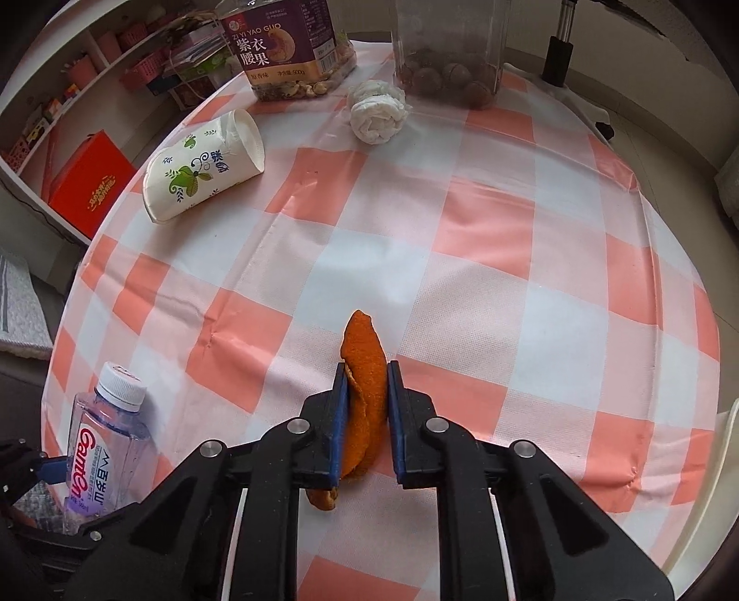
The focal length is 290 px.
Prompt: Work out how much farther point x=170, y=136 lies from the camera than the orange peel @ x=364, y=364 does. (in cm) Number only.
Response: 13.9

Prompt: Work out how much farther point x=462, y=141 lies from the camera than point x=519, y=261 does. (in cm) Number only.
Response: 3.4

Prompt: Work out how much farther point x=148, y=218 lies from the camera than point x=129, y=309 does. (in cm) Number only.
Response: 3.3

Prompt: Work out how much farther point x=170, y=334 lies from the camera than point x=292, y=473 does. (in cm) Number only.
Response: 8.5

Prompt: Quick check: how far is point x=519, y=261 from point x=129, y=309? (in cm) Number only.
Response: 26.7

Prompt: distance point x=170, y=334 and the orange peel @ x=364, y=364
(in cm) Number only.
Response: 12.9

